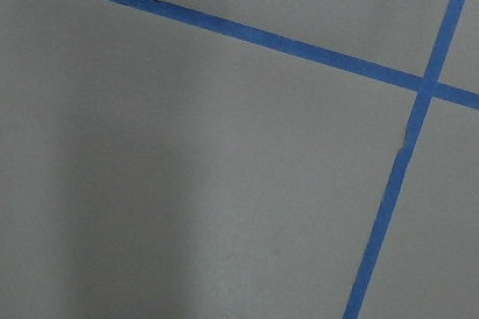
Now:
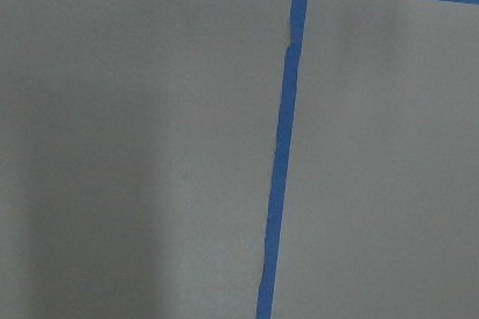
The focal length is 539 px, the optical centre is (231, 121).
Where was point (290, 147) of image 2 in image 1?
[382, 244]
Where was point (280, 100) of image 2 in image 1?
[381, 198]
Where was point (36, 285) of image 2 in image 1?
out of view
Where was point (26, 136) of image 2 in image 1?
[132, 187]
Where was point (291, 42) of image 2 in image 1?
[404, 146]
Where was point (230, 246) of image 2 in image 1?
out of view
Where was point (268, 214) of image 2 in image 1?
[348, 303]
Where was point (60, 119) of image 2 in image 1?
[167, 177]
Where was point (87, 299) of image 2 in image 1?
out of view
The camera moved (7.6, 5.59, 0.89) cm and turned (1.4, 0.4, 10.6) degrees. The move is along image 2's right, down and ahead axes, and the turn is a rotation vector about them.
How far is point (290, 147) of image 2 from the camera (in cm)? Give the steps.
Same point in image 1: (382, 244)
Lens distortion: small
Without the rotation = (382, 244) rotated by (-1.4, -0.4, -10.6) degrees = (400, 228)
Shift in x = 400 - 290 = 110 px
Pixels from centre = 400 - 231 = 169 px
Depth = (focal length * move right - pixels from centre * move ahead) / shift = (539 * 7.6 - 169 * 0.89) / 110 = (4096.4 - 150.41) / 110 = 3945.99 / 110 = 35.9 cm
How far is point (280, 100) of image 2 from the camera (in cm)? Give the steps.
Same point in image 1: (381, 198)
Lens distortion: small
Without the rotation = (381, 198) rotated by (-1.4, -0.4, -10.6) degrees = (390, 183)
Shift in x = 390 - 280 = 110 px
Pixels from centre = 390 - 231 = 159 px
Depth = (focal length * move right - pixels from centre * move ahead) / shift = (539 * 7.6 - 159 * 0.89) / 110 = (4096.4 - 141.51) / 110 = 3954.89 / 110 = 36.0 cm
